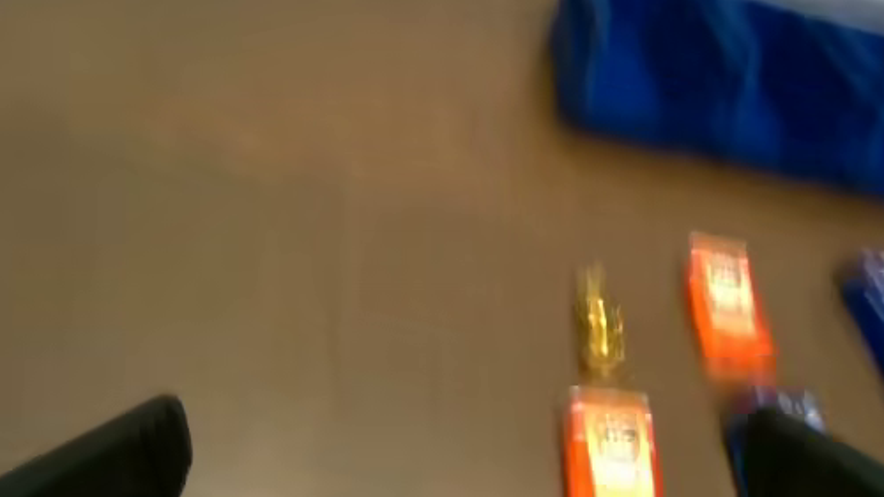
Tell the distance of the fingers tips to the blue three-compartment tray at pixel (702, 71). ~34.6 cm
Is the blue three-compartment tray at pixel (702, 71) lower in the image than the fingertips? no
